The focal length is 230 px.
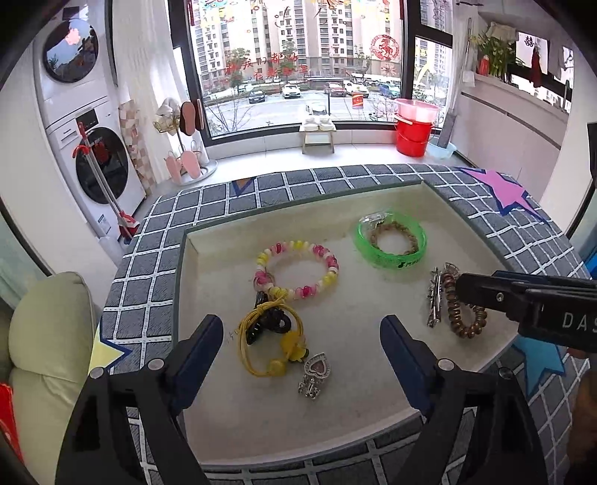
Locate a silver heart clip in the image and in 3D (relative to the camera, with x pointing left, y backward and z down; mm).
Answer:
[315, 375], at (-10, -142, 82)

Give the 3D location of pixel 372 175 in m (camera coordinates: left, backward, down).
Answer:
(-0.108, -0.323, -0.120)

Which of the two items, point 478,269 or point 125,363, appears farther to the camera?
point 478,269

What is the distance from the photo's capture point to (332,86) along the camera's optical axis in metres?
1.496

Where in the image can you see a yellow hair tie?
(270, 344)

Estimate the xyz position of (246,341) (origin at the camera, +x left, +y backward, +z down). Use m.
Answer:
(0.040, -0.158, 0.064)

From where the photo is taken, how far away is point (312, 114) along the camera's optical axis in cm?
166.7

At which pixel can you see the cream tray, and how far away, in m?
(231,417), 0.125 m

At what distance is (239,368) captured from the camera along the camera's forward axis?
15.0 cm

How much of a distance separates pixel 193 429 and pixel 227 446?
27mm

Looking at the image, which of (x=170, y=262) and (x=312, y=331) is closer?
(x=312, y=331)

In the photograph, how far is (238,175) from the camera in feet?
4.953

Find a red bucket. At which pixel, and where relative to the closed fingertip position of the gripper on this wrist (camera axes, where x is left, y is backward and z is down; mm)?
(412, 128), offset (-860, -1303, -1010)

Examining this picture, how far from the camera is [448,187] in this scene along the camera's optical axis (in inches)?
11.98

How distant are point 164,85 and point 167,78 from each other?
2.28 inches

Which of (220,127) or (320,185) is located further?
(220,127)

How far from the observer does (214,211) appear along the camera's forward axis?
0.289 meters

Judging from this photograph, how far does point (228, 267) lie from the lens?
0.216 metres

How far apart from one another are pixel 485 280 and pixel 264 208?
0.202 m

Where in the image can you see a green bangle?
(390, 243)

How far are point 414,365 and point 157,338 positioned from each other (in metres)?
0.201

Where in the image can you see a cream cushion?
[49, 335]

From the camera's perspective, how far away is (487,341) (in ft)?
0.462
